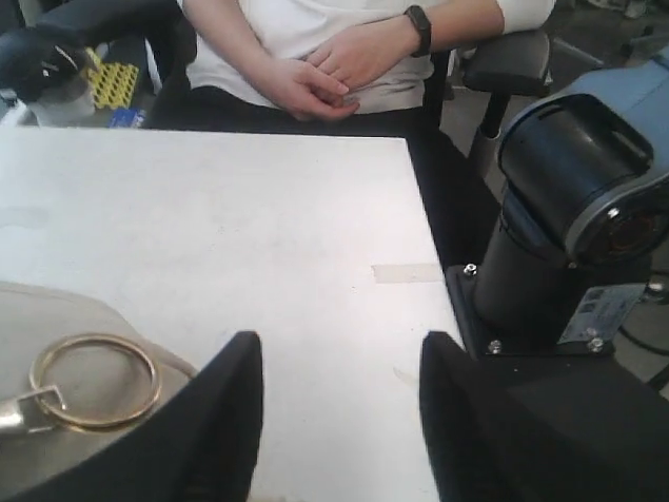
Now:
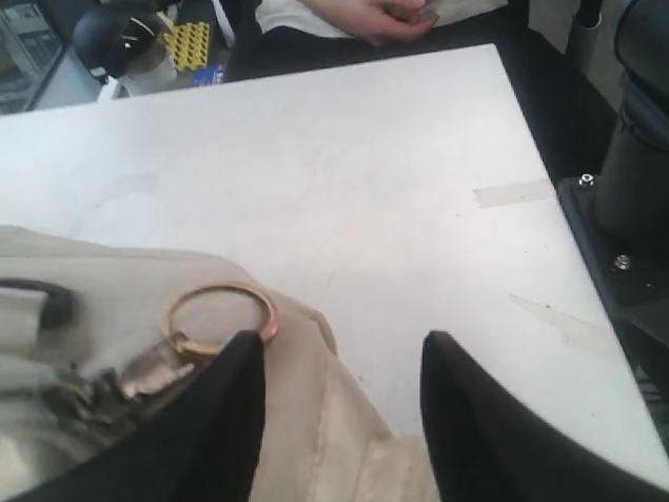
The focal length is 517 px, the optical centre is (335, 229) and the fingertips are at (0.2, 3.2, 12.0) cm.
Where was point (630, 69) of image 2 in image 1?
[509, 179]
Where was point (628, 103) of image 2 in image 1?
[506, 207]
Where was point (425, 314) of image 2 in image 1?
[310, 381]
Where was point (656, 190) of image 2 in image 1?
[525, 285]
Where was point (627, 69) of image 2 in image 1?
[507, 179]
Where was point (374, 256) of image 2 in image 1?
[269, 319]
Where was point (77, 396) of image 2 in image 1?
out of view
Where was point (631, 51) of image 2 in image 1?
[511, 165]
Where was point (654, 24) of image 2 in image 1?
[530, 146]
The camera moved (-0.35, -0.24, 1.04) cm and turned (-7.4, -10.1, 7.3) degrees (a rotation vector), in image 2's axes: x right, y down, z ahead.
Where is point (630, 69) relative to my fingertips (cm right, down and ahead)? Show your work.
Same point in image 1: (509, 179)
Lens distortion: small, but the shift is too small to rely on once the turn is undone
Depth ≈ 27.7 cm
Right of the camera ≈ 15.6 cm
Down from the camera ≈ -8.5 cm
From the fingertips = (right, down, depth) - fingertips = (15.6, -8.5, 27.7) - (0.2, 3.2, 12.0) = (15.4, -11.7, 15.7) cm
Between the fingers? no
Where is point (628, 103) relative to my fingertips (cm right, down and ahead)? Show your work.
Same point in image 1: (506, 207)
Lens distortion: small, but the shift is too small to rely on once the turn is undone
Depth ≈ 28.6 cm
Right of the camera ≈ 16.0 cm
Down from the camera ≈ -6.9 cm
From the fingertips = (right, down, depth) - fingertips = (16.0, -6.9, 28.6) - (0.2, 3.2, 12.0) = (15.8, -10.1, 16.6) cm
Between the fingers? no
